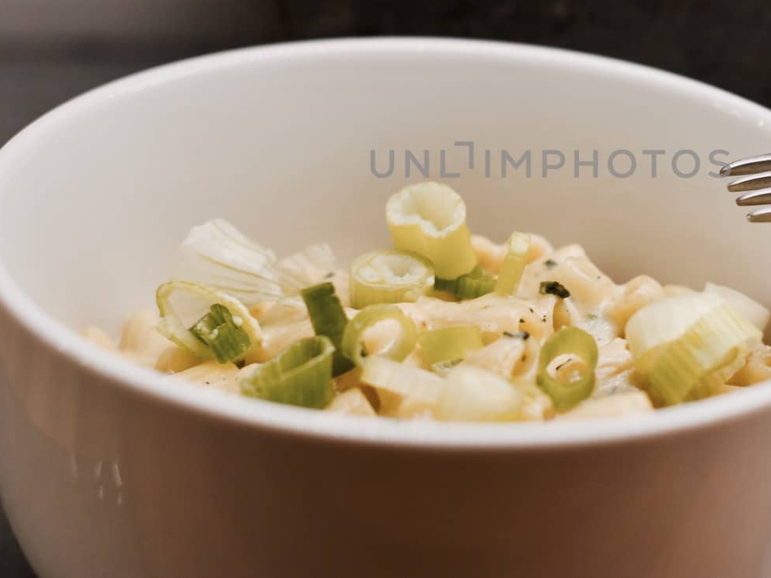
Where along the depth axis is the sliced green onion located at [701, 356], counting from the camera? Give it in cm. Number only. 29.8
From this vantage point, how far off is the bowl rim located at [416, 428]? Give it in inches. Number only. 9.8
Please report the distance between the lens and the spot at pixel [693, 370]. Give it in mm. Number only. 297
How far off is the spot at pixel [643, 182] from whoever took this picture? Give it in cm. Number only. 35.3
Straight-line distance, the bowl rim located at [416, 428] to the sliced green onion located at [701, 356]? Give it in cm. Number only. 6.5
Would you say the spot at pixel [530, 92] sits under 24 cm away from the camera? no
